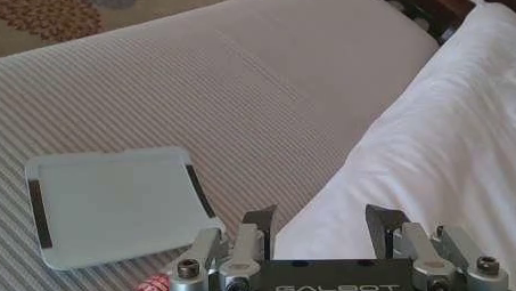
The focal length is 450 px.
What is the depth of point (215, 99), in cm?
72.3
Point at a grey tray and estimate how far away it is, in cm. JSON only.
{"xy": [115, 205], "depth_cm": 49.7}
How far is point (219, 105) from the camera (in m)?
0.717
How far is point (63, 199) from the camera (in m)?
0.475
